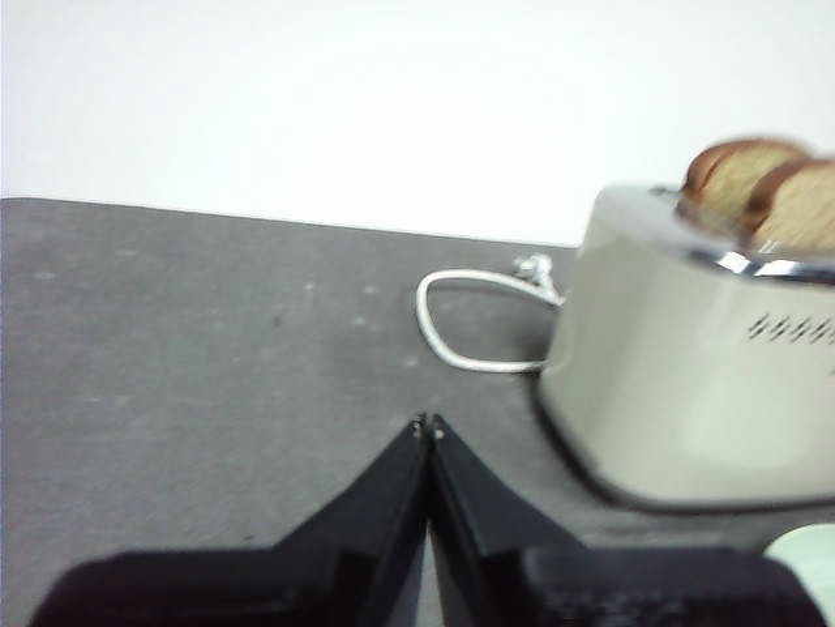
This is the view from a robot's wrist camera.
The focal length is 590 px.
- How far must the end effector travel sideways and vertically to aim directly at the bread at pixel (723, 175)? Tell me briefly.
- Roughly 196 mm to the right and 20 mm up.
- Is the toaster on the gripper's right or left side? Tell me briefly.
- Confirmed: right.
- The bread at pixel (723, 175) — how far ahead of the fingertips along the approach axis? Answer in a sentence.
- That'd be 287 mm.
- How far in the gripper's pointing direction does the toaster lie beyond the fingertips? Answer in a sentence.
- That'd be 189 mm.
